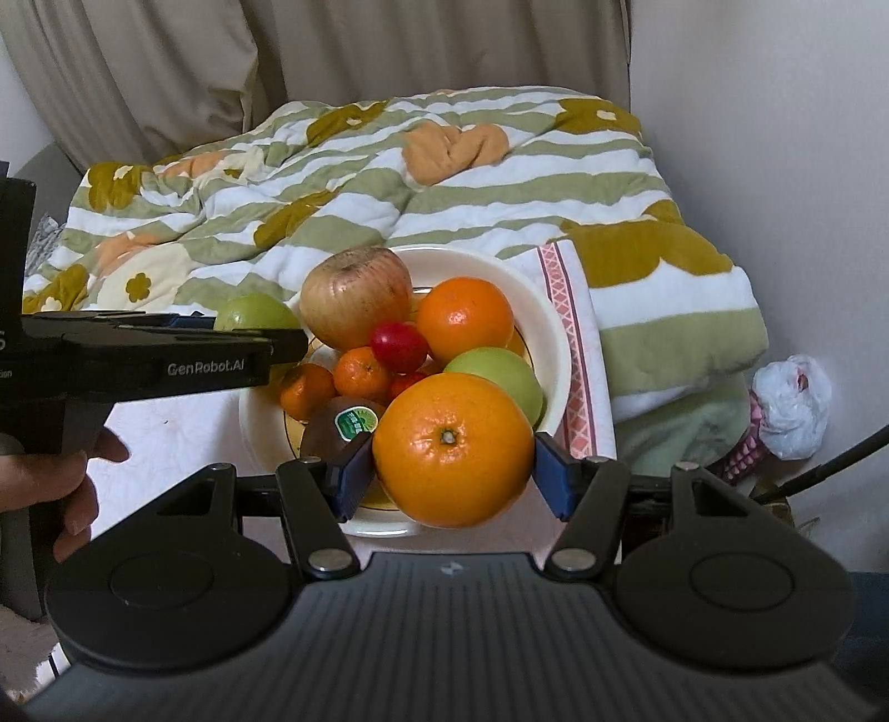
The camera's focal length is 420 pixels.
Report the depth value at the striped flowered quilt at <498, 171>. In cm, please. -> around 73.5cm
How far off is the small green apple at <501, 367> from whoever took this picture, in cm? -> around 19.8cm
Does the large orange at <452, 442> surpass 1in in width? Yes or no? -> yes
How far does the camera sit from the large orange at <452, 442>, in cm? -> around 11.6cm
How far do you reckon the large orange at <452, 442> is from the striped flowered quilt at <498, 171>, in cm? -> around 71.6cm
